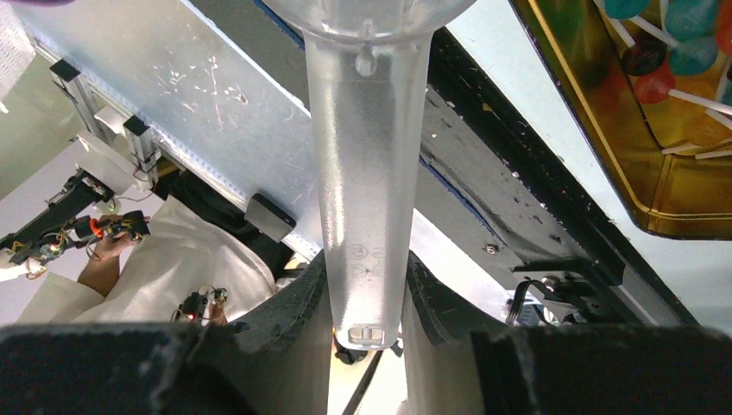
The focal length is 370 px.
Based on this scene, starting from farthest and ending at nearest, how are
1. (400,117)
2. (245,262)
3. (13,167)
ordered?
(13,167), (245,262), (400,117)

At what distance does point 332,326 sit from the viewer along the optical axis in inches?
4.84

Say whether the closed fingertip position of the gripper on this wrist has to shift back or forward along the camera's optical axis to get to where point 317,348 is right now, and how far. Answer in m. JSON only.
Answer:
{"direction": "back", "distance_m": 0.065}

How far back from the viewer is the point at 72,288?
0.896 m

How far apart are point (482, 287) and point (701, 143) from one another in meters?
0.289

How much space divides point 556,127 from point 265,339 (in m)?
0.202

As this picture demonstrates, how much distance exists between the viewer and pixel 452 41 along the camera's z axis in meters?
0.207

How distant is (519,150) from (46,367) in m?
0.260

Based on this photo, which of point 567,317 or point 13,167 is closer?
point 567,317

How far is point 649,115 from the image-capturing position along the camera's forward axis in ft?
0.553

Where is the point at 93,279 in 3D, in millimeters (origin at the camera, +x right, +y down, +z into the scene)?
(-685, 178, 915)

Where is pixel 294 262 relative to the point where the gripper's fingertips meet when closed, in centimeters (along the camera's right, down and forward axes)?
(-19.3, 12.4, 82.2)

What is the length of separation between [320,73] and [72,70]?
68.8 centimetres

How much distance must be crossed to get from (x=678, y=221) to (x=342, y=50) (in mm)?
166

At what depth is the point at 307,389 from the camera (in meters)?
0.074

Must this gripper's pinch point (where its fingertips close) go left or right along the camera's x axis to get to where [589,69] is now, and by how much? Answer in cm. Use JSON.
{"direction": "right", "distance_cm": 9.2}

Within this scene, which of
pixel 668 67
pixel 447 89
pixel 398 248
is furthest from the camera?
pixel 447 89

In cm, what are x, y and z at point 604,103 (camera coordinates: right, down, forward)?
(10.0, -4.4, 15.6)

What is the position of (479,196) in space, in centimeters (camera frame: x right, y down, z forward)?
(8.7, -0.9, 29.2)

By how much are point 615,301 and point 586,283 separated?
3.2 cm

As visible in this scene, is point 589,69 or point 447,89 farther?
point 447,89

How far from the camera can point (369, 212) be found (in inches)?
3.69

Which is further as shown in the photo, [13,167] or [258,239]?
[13,167]

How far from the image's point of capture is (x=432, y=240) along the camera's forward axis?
1.296 ft

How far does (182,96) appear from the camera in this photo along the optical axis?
437 millimetres

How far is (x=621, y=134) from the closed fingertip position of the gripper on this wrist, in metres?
0.122

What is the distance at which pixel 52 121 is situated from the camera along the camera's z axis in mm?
1778
